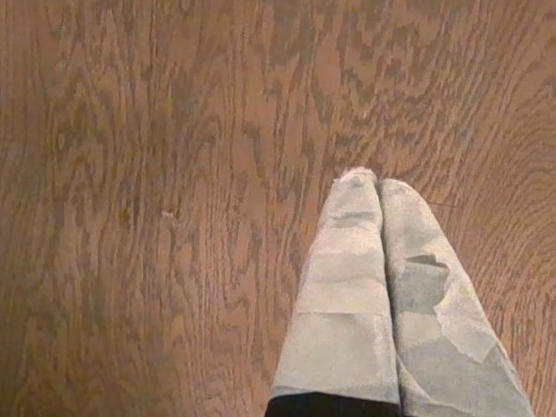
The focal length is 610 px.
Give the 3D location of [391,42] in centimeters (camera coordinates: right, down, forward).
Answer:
(10.3, -15.0, 54.8)

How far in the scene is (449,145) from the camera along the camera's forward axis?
1.798ft

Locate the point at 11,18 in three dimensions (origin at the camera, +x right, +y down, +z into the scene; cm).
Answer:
(-23.6, -16.9, 55.9)

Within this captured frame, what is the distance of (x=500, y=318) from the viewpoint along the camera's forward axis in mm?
548

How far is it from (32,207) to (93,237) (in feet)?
0.199

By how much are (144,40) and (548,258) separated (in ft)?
1.377

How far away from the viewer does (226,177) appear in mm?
555

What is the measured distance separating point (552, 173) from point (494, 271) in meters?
0.105

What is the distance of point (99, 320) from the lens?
22.04 inches

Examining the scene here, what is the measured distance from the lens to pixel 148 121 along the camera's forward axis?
1.825ft

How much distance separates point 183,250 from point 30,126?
176 millimetres

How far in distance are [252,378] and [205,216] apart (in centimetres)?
15.5

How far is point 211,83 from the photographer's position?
55.4cm

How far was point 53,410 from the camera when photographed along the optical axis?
562 millimetres

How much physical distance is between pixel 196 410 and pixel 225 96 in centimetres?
28.9

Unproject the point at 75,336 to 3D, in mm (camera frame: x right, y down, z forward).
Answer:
(-184, 117, 561)

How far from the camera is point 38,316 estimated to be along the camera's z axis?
561 millimetres

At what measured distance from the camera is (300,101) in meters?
0.552
